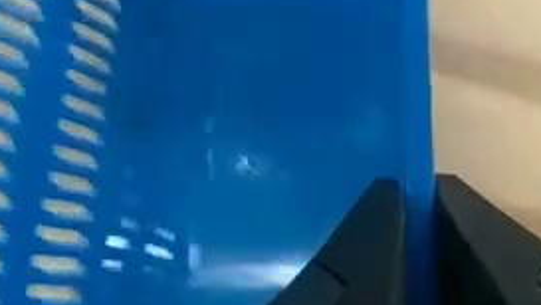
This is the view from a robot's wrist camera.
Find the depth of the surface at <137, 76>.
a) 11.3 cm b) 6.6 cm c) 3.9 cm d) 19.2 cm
d

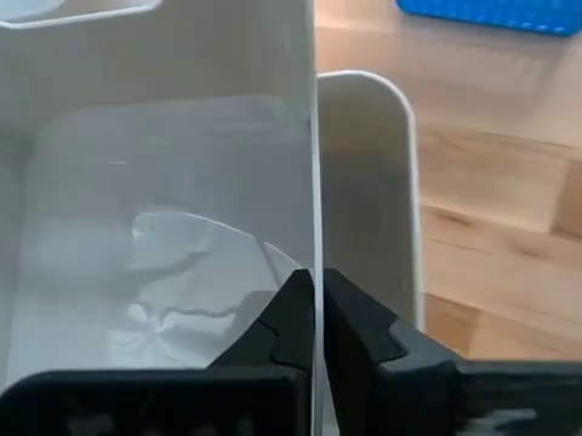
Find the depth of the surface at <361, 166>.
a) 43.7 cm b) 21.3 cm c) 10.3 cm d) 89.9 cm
b

